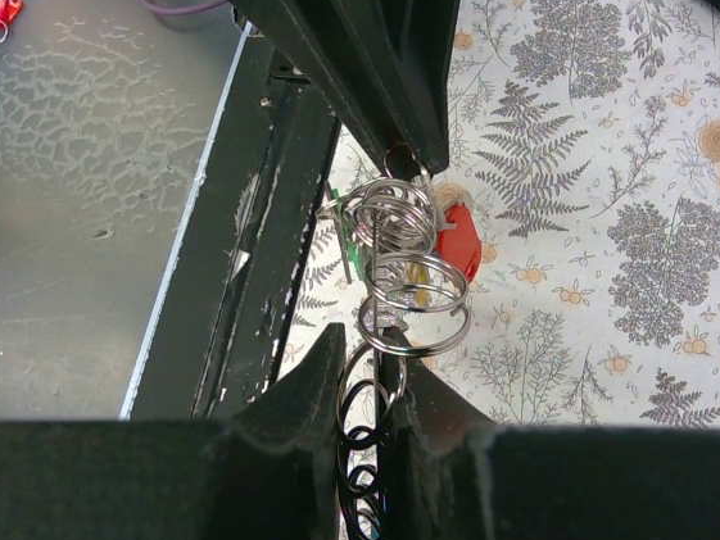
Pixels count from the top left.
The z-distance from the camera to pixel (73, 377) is 46.6 cm.
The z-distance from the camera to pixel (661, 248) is 40.3 cm.
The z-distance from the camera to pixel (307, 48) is 14.8 cm.
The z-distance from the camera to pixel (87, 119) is 55.3 cm.
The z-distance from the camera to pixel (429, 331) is 41.9 cm.
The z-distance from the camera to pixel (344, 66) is 15.2 cm.
